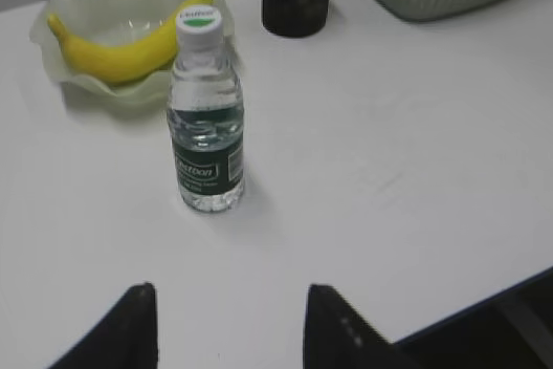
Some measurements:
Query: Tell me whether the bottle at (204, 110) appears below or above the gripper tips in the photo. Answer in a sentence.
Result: In the photo, the bottle at (204, 110) is above the gripper tips.
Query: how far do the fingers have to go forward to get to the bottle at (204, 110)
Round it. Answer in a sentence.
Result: The fingertips would draw level with the bottle at (204, 110) after a forward move of 10 in.
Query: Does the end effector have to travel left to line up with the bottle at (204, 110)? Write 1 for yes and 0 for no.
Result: 1
